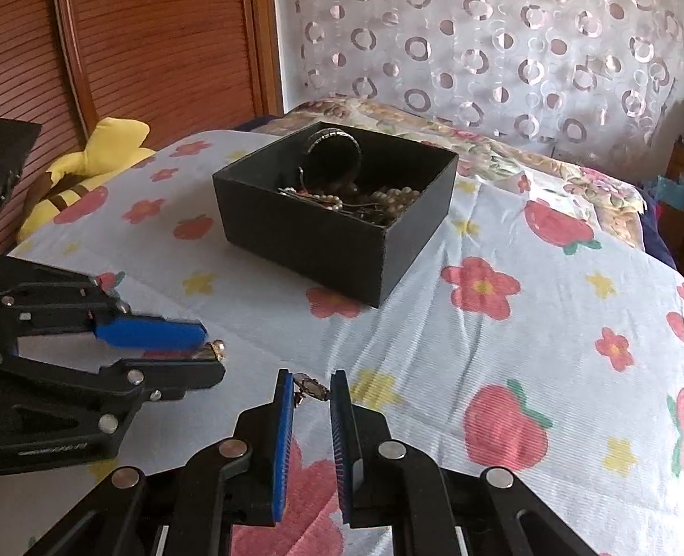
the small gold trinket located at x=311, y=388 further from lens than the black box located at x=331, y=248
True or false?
False.
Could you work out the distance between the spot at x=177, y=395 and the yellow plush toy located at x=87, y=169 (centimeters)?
My estimate is 65.8 cm.
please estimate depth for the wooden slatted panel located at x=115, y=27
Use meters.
0.578 m.
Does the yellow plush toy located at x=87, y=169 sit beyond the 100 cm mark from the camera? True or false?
False.
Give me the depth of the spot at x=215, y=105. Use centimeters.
It's 104.1 cm away.
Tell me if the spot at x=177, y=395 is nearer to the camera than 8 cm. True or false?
False.
